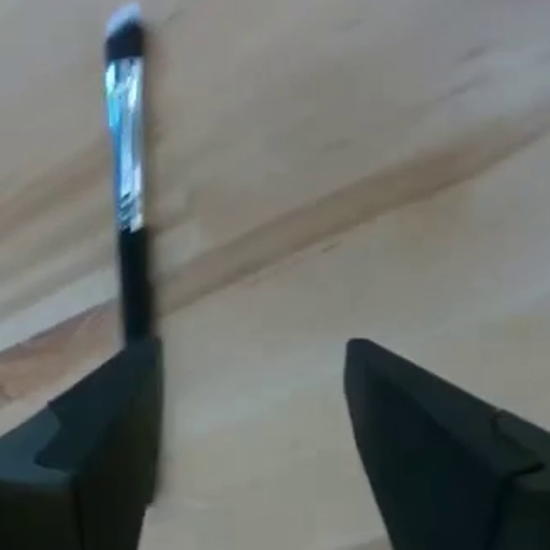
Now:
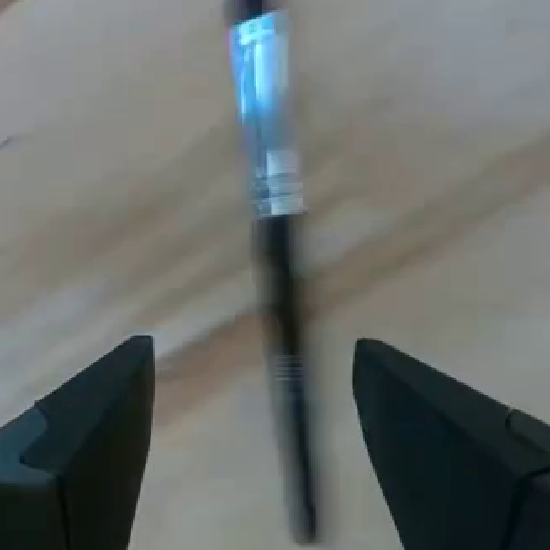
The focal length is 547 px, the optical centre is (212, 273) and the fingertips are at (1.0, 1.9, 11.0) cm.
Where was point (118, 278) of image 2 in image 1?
[3, 263]
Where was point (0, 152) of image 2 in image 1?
out of view
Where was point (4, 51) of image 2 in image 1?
out of view
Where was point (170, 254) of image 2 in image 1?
[46, 248]
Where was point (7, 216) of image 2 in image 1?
out of view
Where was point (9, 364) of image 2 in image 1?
out of view
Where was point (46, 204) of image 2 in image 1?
out of view
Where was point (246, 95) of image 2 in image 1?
[114, 124]
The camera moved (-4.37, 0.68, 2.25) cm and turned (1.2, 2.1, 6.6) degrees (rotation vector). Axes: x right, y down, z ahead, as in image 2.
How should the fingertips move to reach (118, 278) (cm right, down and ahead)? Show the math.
Match in image 1: (3, 263)
Lens distortion: small
Without the rotation = (3, 263) rotated by (-1.2, -2.1, -6.6) degrees = (-19, 300)
Disparity in x = -19 - 118 = -137 px
Pixels from centre = -19 - 212 = -231 px
Depth = (focal length * move right - pixels from centre * move ahead) / disparity = (547 * (-4.37) - (-231) * 2.25) / (-137) = (-2390.39 - (-519.75)) / (-137) = -1870.64 / (-137) = 13.7 cm
Right of the camera = (x - centre x) * depth / focal length = (118 - 212) * 13.7 / 547 = -2.4 cm
Down from the camera = (y - centre y) * depth / focal length = (278 - 273) * 13.7 / 547 = 0.1 cm
Offset = (right, down, depth) - fingertips = (-2.4, 0.1, 13.7) - (1.0, 1.9, 11.0) = (-3.4, -1.8, 2.7) cm
Between the fingers? no
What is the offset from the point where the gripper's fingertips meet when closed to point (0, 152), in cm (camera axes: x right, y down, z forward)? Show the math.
Match in image 1: out of view, so can't triangulate
Depth by eye: about 13.3 cm
Right of the camera = (x - centre x) * depth / focal length = (0 - 212) * 13.3 / 547 = -5.2 cm
Down from the camera = (y - centre y) * depth / focal length = (152 - 273) * 13.3 / 547 = -2.9 cm
Offset = (right, down, depth) - fingertips = (-5.2, -2.9, 13.3) - (1.0, 1.9, 11.0) = (-6.2, -4.8, 2.3) cm
Between the fingers? no
